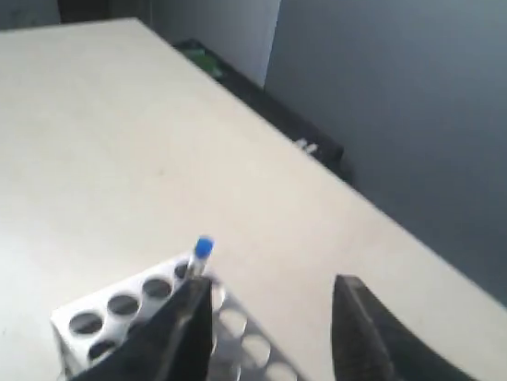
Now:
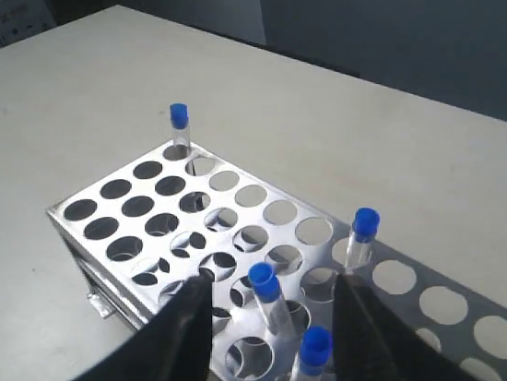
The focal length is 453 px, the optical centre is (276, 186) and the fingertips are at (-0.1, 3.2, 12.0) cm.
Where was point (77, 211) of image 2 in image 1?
[83, 326]
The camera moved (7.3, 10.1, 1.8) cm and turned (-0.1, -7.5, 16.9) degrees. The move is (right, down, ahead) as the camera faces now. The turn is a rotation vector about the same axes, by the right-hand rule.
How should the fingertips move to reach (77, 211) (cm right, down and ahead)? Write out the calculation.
Match in image 1: (83, 326)
Lens distortion: small
Without the rotation = (83, 326) rotated by (0.1, 7.5, -16.9) degrees = (195, 359)
Parallax in y = 359 − 211 = 148 px
Pixels from centre = 359 − 186 = 173 px
Depth = (focal length × move down − pixels from centre × move ahead) ÷ parallax = (453 × 10.1 − 173 × 1.8) ÷ 148 = (4575.3 − 311.4) ÷ 148 = 4263.9 ÷ 148 = 28.8 cm
Right of the camera ≈ -12.5 cm
Down from the camera ≈ 1.6 cm
From the fingertips = (right, down, depth) − fingertips = (-12.5, 1.6, 28.8) − (-0.1, 3.2, 12.0) = (-12.4, -1.6, 16.8) cm
Between the fingers? no
